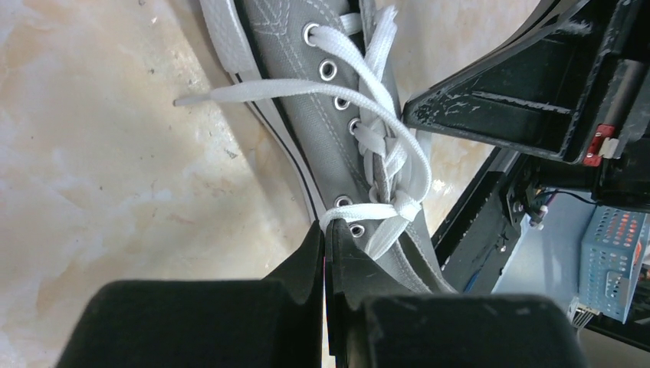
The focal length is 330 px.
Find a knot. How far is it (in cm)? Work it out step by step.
Pixel: (407, 206)
Edge pixels: (394, 198), (417, 214)
Span in pixels = √((417 − 394)² + (214 − 198)²) = 28 px
Actual span ≈ 1.4 cm
Distance from the camera = focal length × actual span ÷ span in pixels = 330 × 1.4 ÷ 28 = 16.5 cm
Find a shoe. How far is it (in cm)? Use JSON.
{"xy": [303, 50], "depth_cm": 13.5}
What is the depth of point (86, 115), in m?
0.124
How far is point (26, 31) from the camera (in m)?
0.111
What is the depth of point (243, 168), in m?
0.171
